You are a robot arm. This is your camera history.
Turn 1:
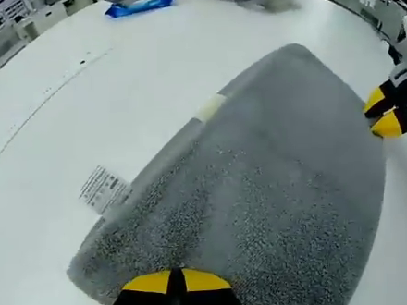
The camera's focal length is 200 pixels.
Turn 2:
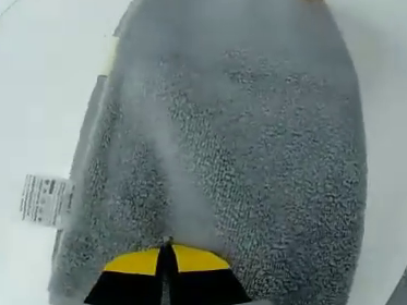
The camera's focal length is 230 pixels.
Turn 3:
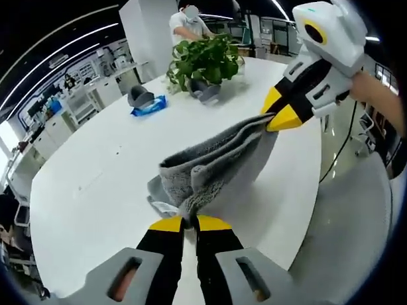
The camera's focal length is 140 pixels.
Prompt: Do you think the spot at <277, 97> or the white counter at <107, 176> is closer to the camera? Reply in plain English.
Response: Should be the spot at <277, 97>.

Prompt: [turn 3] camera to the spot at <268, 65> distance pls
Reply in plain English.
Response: 104.3 centimeters or so.

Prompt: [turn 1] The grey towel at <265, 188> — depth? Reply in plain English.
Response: Looks like 13.3 centimeters.

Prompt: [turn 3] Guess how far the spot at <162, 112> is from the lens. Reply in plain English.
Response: Depth: 58.3 centimeters.

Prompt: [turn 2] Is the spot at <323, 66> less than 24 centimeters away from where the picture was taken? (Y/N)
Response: Y

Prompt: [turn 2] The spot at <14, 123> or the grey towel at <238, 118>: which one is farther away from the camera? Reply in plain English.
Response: The farther one is the spot at <14, 123>.

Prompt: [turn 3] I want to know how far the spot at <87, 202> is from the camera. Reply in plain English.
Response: I'd say 30.4 centimeters.

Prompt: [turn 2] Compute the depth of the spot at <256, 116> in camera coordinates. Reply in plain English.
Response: Somewhere near 12.8 centimeters.

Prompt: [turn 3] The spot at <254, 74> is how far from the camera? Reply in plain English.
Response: Its depth is about 82.8 centimeters.

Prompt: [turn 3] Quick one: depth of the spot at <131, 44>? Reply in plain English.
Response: The spot at <131, 44> sits about 242.7 centimeters away.

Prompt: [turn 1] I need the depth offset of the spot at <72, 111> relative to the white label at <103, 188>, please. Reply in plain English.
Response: by 5.2 centimeters

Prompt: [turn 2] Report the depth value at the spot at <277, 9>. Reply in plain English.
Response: The spot at <277, 9> sits about 15.6 centimeters away.

